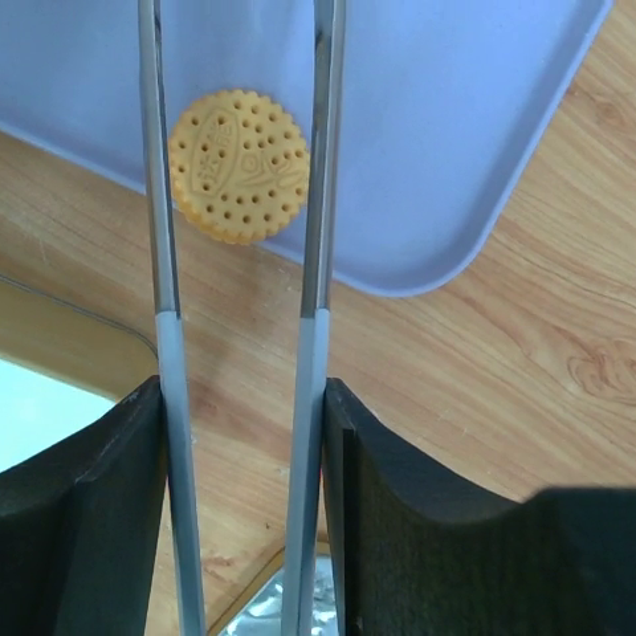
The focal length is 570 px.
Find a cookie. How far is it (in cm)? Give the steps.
Pixel: (237, 145)
Edges: (238, 90), (238, 243)
Size in pixels = 243 - 90 = 153 px
Physical size: about 4.8 cm
Depth = focal length * physical size / size in pixels = 570 * 4.8 / 153 = 17.9 cm
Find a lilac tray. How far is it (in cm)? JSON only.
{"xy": [459, 66], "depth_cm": 19.6}
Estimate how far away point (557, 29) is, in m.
0.197
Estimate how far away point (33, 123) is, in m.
0.182
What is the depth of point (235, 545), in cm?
24.2
